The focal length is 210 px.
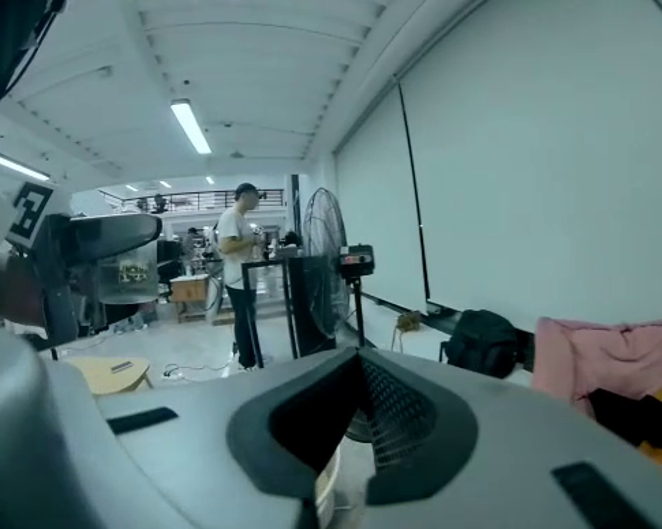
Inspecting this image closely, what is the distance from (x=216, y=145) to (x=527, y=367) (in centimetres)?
477.7

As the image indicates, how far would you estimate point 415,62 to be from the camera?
113.7 centimetres

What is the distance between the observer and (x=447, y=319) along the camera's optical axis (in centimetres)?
153.2

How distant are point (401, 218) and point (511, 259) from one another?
3.435 feet

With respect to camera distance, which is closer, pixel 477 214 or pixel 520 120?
pixel 520 120

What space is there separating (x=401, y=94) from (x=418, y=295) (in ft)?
5.982

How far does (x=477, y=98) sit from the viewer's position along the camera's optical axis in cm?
79.9

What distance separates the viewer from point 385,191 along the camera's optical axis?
6.407 ft

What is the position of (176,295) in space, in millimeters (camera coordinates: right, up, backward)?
(-2862, -605, -3454)

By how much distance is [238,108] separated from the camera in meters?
2.243

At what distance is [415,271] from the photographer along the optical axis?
169.2 centimetres

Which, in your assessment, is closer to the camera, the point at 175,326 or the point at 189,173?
the point at 175,326

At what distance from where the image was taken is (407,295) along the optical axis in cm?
185.5

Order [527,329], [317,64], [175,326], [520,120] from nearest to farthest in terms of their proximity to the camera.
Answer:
[520,120] → [527,329] → [317,64] → [175,326]

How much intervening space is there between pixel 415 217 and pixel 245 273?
145.9 centimetres

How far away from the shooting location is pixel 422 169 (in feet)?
4.581

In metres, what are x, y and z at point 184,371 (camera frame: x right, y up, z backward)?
(-1.616, -1.182, -1.958)

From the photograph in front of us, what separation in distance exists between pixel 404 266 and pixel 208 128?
3.431 m

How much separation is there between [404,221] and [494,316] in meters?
1.097

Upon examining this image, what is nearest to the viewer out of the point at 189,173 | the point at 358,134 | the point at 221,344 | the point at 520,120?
the point at 520,120

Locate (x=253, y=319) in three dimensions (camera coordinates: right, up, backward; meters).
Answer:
(-0.644, -0.458, -1.668)

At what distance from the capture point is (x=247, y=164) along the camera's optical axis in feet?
13.034

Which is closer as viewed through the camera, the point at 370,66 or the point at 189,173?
the point at 370,66
